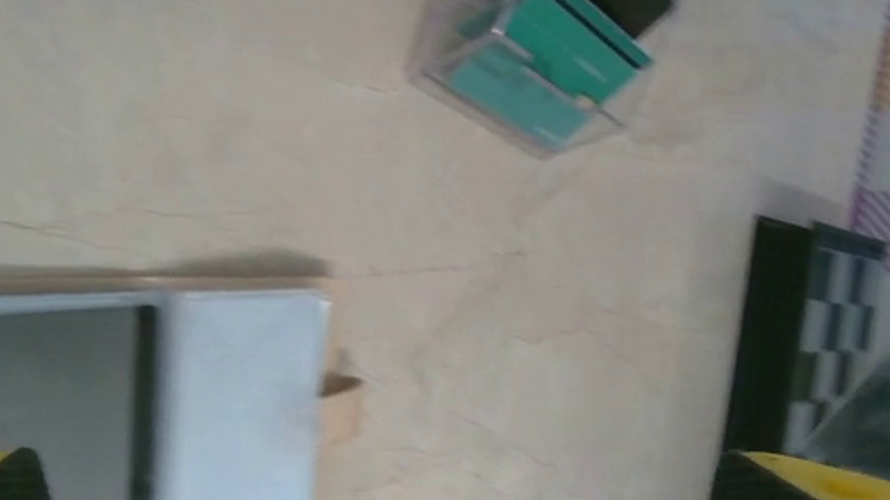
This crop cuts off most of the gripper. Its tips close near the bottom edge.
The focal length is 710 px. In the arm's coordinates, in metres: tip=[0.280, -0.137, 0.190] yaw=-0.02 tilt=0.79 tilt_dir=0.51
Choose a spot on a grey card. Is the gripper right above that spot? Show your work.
Grey card: at (69, 418)
Where the gripper would land: (28, 308)
Gap right in the picture ≈ 0.010 m
Gap up in the picture ≈ -0.038 m
Picture right, in the arm's axes = (cos(yaw), sin(yaw)) = (cos(-0.02), sin(-0.02)) = (1.000, -0.020)
Picture up, in the arm's axes = (-sin(yaw), cos(yaw)) = (0.020, 1.000)
Move = gap right × picture right + gap up × picture up = 0.010 × (1.000, -0.020) + (-0.038) × (0.020, 1.000) = (0.009, -0.038) m
Goal = tip + move = (0.280, -0.137) + (0.009, -0.038) = (0.289, -0.175) m
Distance to move = √(0.009² + (-0.038)²) = 0.039 m
Lined up (within 0.02 m)? 0.039 ≥ 0.02, so no
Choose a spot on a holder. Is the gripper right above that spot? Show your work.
Holder: at (542, 24)
Where the gripper would land: (28, 308)
Gap right in the picture ≈ 0.199 m
Gap up in the picture ≈ 0.102 m
Picture right, in the arm's axes = (cos(yaw), sin(yaw)) = (cos(-0.02), sin(-0.02)) = (1.000, -0.020)
Picture up, in the arm's axes = (-sin(yaw), cos(yaw)) = (0.020, 1.000)
Move = gap right × picture right + gap up × picture up = 0.199 × (1.000, -0.020) + 0.102 × (0.020, 1.000) = (0.201, 0.098) m
Goal = tip + move = (0.280, -0.137) + (0.201, 0.098) = (0.481, -0.039) m
Distance to move = √(0.201² + 0.098²) = 0.224 m
Lined up (within 0.02 m)? 0.224 ≥ 0.02, so no
